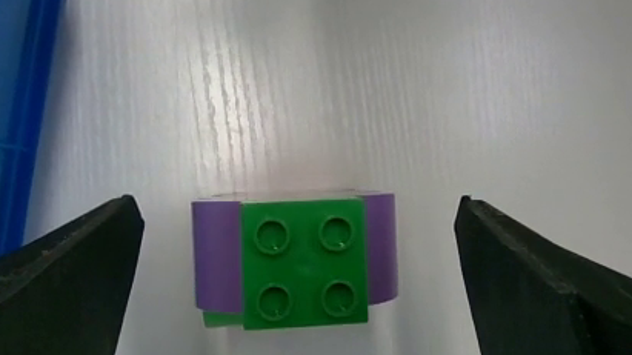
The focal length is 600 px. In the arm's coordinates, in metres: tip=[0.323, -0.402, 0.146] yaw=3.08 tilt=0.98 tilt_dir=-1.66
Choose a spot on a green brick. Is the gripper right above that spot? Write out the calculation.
Green brick: at (303, 246)
Spot straight below the gripper: (296, 215)
Gap right in the image ~ 0.001 m
Gap up in the image ~ -0.008 m
Image right, in the arm's axes = (cos(yaw), sin(yaw)) = (cos(3.08), sin(3.08)) = (-0.998, 0.062)
Image up, in the arm's axes = (-sin(yaw), cos(yaw)) = (-0.062, -0.998)
Move = gap right * image right + gap up * image up = 0.001 * (-0.998, 0.062) + (-0.008) * (-0.062, -0.998) = (-0.001, 0.008) m
New position = tip + move = (0.323, -0.402) + (-0.001, 0.008) = (0.322, -0.394) m
Length of the move = sqrt((-0.001)**2 + 0.008**2) = 0.008 m
Lined up (within 0.02 m)? 0.008 < 0.02, so yes
